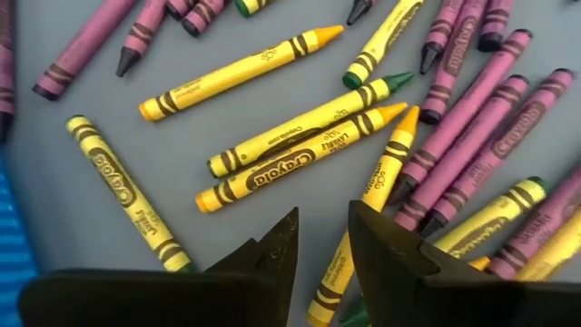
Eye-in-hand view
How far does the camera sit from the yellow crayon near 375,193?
approximately 11.1 centimetres
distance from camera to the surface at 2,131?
approximately 12.3 centimetres
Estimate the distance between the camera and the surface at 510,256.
approximately 10.5 centimetres
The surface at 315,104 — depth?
approximately 12.2 centimetres
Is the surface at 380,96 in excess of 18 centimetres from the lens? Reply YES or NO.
NO
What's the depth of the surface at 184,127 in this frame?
approximately 12.2 centimetres
